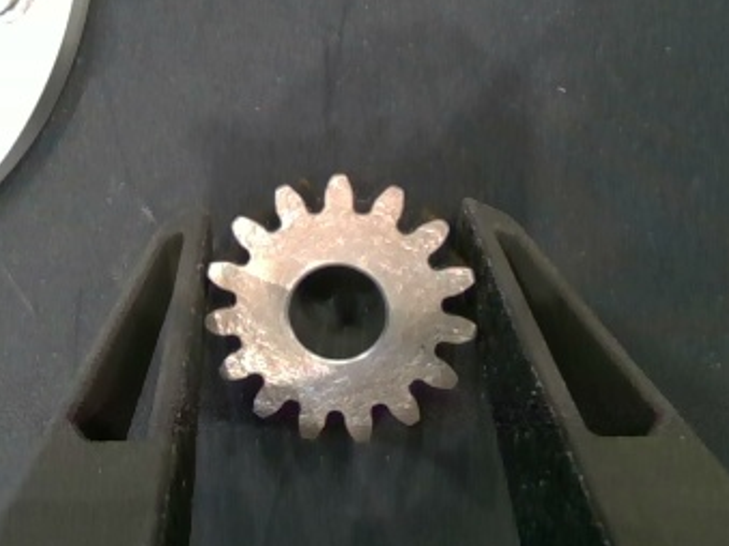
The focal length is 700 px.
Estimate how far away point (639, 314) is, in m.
0.125
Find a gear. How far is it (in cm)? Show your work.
Location: (340, 237)
Opposite edges: (337, 410), (347, 178)
Apparent span = √((347 - 337)² + (410 - 178)²) = 232 px
Physical span ≈ 3.9 cm
Distance from the camera = focal length · physical span / apparent span = 700 · 3.9 / 232 = 11.8 cm
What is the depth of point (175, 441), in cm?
7.7
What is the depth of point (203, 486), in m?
0.144
